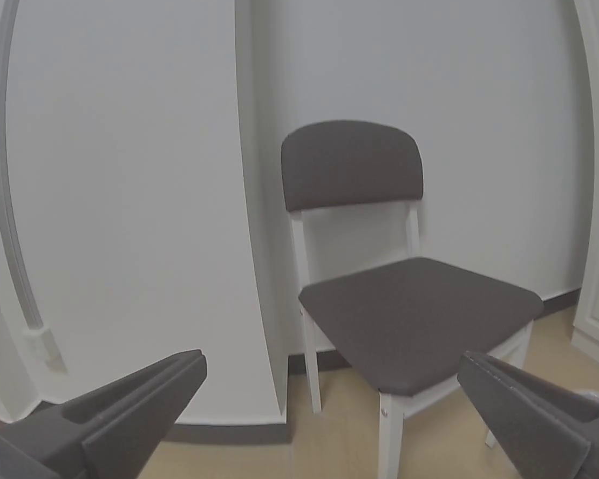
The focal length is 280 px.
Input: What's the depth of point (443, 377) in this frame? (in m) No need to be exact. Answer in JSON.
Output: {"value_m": 0.31}
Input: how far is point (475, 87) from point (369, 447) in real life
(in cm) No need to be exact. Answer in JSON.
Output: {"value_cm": 112}
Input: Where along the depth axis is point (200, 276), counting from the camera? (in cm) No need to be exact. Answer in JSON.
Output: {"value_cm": 55}
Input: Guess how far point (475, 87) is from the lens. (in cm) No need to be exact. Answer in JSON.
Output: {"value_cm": 72}
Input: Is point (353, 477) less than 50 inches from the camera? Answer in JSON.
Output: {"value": true}
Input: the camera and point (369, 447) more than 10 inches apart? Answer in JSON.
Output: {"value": true}
